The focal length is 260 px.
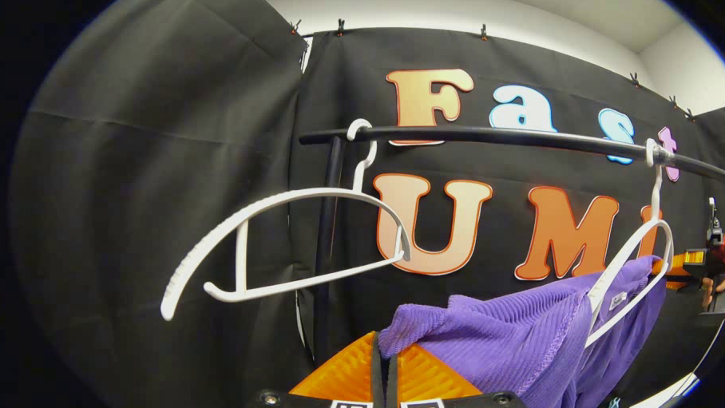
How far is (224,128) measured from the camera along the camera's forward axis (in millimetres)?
535

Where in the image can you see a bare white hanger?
(293,240)

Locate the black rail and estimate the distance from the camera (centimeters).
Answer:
(517, 135), 19.5 centimeters

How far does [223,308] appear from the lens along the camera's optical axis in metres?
0.501

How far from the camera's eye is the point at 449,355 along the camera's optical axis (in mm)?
105

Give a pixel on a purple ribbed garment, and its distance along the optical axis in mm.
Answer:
(517, 335), 105 mm

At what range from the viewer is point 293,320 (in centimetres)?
72.8

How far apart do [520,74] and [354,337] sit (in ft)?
3.720

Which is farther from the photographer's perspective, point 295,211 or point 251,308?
point 295,211

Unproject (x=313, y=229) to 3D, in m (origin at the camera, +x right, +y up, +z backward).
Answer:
(-0.144, -0.083, -0.730)

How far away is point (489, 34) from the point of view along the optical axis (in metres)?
0.678

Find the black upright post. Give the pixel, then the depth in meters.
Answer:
(326, 240), 0.290 meters

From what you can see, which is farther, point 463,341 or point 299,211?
point 299,211

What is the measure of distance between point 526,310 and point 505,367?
46 millimetres

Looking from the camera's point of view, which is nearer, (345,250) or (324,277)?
(324,277)

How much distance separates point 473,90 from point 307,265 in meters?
0.790

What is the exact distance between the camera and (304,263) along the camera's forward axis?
28.84 inches

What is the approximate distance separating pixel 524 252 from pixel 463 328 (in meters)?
0.603

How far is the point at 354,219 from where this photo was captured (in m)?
0.713

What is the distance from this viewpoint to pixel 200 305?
1.450 ft

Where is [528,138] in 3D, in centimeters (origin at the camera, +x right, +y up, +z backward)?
(14.9, 7.0, -19.0)
